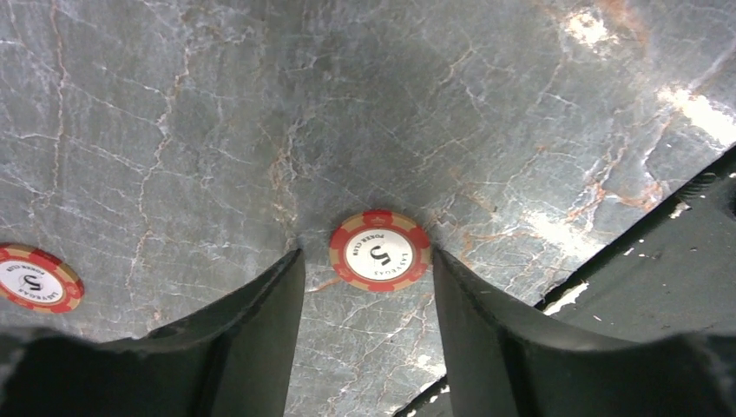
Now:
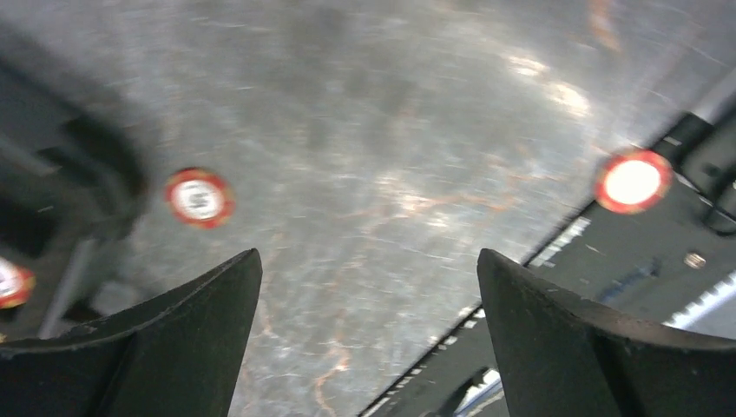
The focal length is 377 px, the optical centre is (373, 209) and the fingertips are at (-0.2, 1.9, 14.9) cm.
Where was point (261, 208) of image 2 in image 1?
[124, 286]
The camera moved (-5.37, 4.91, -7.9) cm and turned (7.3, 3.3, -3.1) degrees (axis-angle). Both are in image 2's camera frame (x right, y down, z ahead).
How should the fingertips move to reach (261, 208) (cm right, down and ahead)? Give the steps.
Match in image 1: (124, 286)
Lens distortion: small
Without the rotation = (124, 286) rotated by (-7.3, -3.3, 3.1) degrees = (77, 327)
Parallax in x = 77 - 261 = -184 px
Pixels from centre = 77 - 373 = -296 px
Depth = (focal length · move right - pixels from centre · move ahead) / parallax = (377 · (-5.37) - (-296) · (-7.9)) / (-184) = (-2024.49 - 2338.4) / (-184) = -4362.89 / (-184) = 23.7 cm
Right of the camera = (x - centre x) · depth / focal length = (261 - 373) · 23.7 / 377 = -7.0 cm
Down from the camera = (y - centre y) · depth / focal length = (208 - 209) · 23.7 / 377 = -0.1 cm
From the fingertips = (right, down, depth) - fingertips = (-7.0, -0.1, 23.7) - (-0.2, 1.9, 14.9) = (-6.8, -2.0, 8.8) cm
Between the fingers? no
